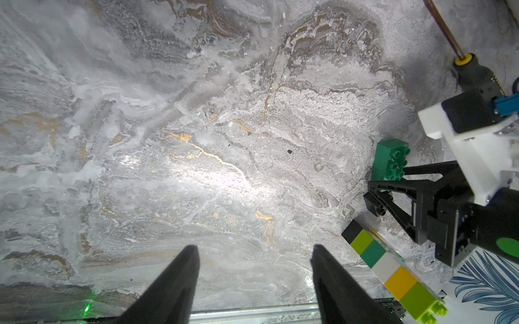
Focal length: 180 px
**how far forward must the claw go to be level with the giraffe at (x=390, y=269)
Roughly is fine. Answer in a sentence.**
The axial distance from the jaws to the giraffe at (x=390, y=269) is 8 centimetres.

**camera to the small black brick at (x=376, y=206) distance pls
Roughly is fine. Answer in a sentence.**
Relative to the camera, the small black brick at (x=376, y=206) sits at a depth of 26 centimetres.

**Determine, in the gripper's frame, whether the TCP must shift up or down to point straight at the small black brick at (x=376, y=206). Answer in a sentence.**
In the tool frame, pointing straight at the small black brick at (x=376, y=206) requires the gripper to move down.

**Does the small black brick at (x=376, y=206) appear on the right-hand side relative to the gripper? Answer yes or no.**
Yes

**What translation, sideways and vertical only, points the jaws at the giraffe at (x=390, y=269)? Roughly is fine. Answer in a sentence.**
The in-plane displacement between the gripper axis and the giraffe at (x=390, y=269) amounts to 17 centimetres right and 14 centimetres down.

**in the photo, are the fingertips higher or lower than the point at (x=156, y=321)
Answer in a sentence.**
In the photo, the fingertips appear higher than the point at (x=156, y=321).

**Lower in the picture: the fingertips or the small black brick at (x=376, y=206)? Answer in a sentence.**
The fingertips are lower in the picture.

